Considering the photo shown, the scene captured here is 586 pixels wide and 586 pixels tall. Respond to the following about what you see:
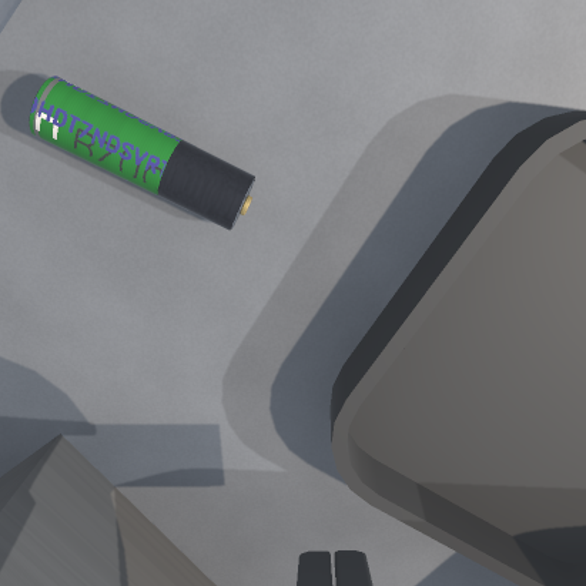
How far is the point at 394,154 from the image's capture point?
0.474 feet

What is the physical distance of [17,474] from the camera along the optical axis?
0.541ft

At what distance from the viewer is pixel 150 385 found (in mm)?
167

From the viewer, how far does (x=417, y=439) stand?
0.17 metres

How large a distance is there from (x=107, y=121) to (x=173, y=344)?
0.199ft

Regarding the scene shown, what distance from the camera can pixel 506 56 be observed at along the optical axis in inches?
5.39

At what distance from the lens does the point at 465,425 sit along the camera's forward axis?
0.16m

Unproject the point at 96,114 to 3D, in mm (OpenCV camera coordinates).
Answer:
(-43, -39, 132)

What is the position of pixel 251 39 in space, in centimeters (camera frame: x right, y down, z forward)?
(-0.9, -5.8, 13.8)

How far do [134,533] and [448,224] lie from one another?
0.418 ft

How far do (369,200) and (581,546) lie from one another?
12.6cm

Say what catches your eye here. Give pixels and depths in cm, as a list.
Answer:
- battery (140,153): 13.3 cm
- tray (546,371): 15.7 cm

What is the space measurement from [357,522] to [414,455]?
31 mm

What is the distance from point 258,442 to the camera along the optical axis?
17.2 cm

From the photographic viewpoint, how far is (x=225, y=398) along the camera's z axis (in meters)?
0.17
